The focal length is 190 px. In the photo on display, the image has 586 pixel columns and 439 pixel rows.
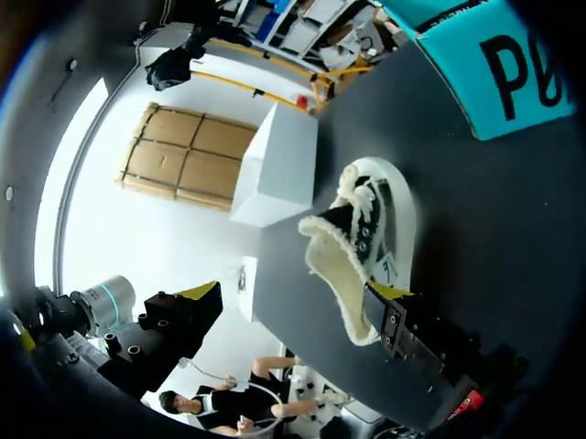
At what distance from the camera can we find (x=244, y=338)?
141.2cm

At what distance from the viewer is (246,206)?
0.515 m

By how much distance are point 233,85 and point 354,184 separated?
6.831 ft

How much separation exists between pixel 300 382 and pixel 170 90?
3108mm

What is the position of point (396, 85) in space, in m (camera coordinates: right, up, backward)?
(0.195, 0.255, -0.272)

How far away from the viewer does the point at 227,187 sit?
55.84 inches

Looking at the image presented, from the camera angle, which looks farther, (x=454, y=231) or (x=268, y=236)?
(x=268, y=236)

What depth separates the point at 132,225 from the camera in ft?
3.713

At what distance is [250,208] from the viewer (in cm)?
52.6

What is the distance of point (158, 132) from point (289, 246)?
1535mm

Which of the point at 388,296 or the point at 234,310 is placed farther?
the point at 234,310

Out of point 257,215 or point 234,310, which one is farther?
point 234,310

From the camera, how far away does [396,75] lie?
0.268m

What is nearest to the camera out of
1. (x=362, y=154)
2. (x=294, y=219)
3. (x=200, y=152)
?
(x=362, y=154)

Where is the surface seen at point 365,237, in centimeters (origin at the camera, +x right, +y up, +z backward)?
(7.3, -2.0, -19.0)

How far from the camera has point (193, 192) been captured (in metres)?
1.314

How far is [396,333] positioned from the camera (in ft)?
0.218

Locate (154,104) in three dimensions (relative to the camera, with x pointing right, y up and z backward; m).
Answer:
(-1.287, 1.034, -1.198)

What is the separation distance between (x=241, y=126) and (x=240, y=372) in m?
2.258

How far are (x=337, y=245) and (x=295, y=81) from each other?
2.154m

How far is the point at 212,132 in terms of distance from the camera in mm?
1430

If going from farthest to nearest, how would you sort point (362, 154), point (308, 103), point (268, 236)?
point (308, 103), point (268, 236), point (362, 154)

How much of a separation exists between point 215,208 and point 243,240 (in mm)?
349
